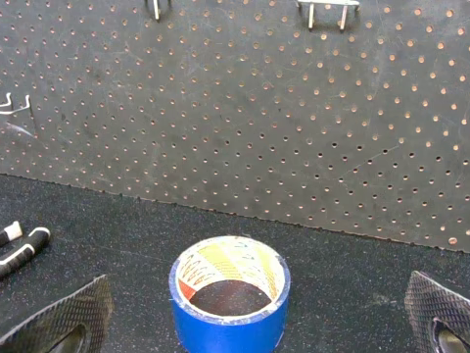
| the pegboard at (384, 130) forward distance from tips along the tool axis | 23 cm |
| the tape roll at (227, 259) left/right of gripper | left |
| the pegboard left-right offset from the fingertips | right 12 cm |
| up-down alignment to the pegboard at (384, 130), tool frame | down 3 cm |
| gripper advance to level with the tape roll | 14 cm |
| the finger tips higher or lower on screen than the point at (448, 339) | higher |
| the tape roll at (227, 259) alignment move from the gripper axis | left 3 cm, then down 12 cm |
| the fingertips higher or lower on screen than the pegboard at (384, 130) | lower |
